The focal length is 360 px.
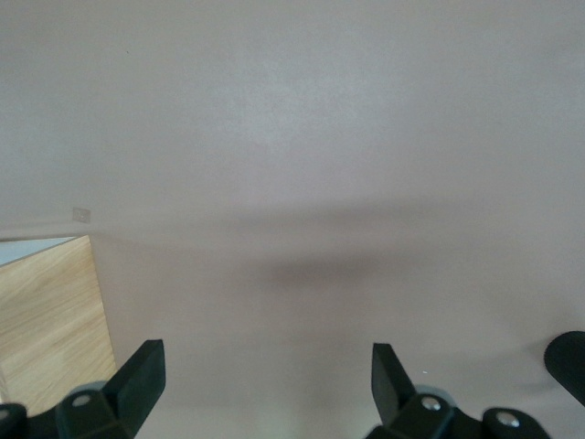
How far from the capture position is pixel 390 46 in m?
0.49

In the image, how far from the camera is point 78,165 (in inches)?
21.50

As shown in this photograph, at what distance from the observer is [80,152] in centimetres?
54.2

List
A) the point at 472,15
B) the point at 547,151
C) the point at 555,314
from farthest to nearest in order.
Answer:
1. the point at 555,314
2. the point at 547,151
3. the point at 472,15

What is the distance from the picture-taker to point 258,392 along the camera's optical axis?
2.016 feet

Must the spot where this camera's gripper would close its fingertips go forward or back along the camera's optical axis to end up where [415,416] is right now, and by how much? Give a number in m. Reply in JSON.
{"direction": "back", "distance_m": 0.064}

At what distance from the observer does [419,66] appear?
1.636 ft

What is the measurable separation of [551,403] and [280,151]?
626 millimetres

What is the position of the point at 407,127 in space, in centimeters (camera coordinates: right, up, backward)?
(16.4, 13.6, -51.6)

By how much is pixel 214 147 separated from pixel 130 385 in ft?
1.48

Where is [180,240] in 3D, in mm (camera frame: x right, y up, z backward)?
(-182, -32, -564)

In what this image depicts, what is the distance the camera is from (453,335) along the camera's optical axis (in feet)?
1.90

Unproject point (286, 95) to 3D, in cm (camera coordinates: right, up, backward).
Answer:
(-1.2, 18.2, -51.3)

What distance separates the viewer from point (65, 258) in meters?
0.51

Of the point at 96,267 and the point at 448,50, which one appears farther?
the point at 96,267

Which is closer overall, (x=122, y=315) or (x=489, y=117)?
(x=489, y=117)

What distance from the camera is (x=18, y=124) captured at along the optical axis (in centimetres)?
53.7

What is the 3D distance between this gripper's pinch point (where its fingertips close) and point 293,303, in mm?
420

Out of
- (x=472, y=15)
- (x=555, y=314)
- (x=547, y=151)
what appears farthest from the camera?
(x=555, y=314)

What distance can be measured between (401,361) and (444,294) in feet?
0.45

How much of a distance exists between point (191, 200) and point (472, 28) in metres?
0.47

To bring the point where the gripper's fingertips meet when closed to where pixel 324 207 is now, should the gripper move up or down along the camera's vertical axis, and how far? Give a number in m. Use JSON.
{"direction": "up", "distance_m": 0.081}

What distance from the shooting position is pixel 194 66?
51.0 centimetres

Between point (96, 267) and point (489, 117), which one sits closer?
point (489, 117)

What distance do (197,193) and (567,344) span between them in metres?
0.63

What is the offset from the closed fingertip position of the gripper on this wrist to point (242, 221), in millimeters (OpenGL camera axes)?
(-71, 58, -390)

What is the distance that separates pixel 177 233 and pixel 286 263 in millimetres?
179
